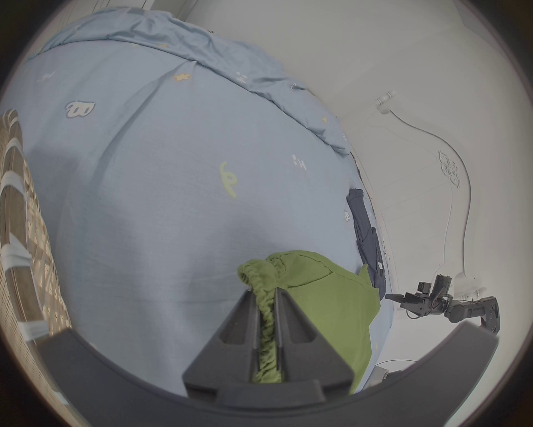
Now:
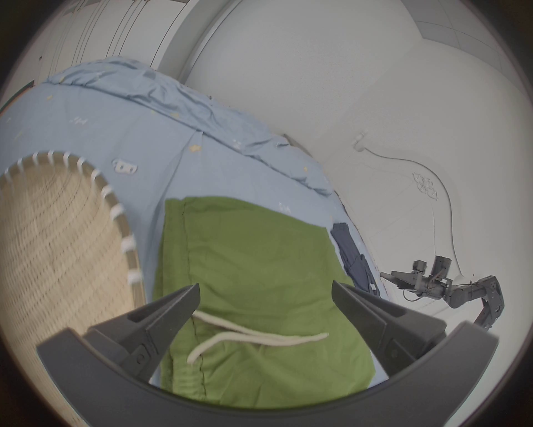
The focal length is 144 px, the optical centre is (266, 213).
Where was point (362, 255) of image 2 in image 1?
[373, 229]
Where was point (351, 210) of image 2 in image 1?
[366, 177]
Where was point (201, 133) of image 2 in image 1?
[193, 62]
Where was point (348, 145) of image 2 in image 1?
[371, 104]
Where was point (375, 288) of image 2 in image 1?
[382, 267]
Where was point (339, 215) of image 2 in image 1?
[354, 180]
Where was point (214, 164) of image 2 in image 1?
[207, 96]
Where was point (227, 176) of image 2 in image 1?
[224, 111]
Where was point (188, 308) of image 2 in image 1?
on the gripper
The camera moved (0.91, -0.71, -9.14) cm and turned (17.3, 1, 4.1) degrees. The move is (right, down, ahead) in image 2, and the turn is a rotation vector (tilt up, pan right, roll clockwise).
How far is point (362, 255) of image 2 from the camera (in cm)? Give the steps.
Same point in image 1: (373, 229)
Lens distortion: too large to triangulate
Depth by eye ≈ 60.0 cm
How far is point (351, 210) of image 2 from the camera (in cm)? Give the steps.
Same point in image 1: (366, 177)
Lens distortion: too large to triangulate
Depth by eye ≈ 99.5 cm
